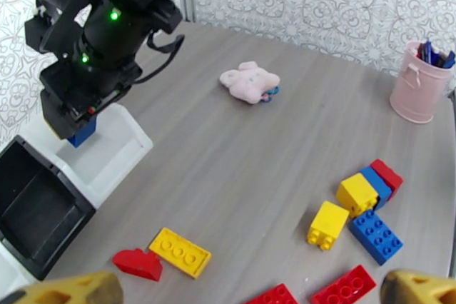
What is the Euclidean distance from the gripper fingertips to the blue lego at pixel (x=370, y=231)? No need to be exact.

10 inches

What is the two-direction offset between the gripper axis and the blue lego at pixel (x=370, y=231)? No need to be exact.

right: 6 inches; down: 5 inches

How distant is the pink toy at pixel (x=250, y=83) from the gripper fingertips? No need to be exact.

16 inches

